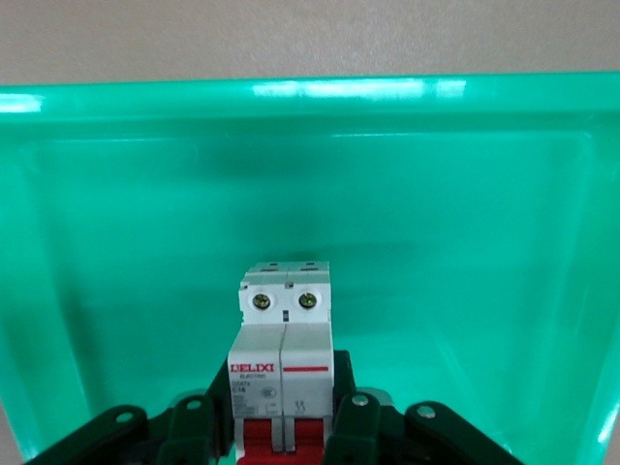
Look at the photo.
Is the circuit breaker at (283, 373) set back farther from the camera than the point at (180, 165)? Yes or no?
no
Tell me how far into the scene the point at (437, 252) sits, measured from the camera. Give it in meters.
0.200 meters.
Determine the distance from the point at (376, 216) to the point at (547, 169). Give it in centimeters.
roughly 8.7 centimeters
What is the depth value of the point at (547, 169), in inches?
7.2 inches from the camera.
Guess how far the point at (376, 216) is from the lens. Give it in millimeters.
193 millimeters.
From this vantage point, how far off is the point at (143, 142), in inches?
It's 7.2 inches away.
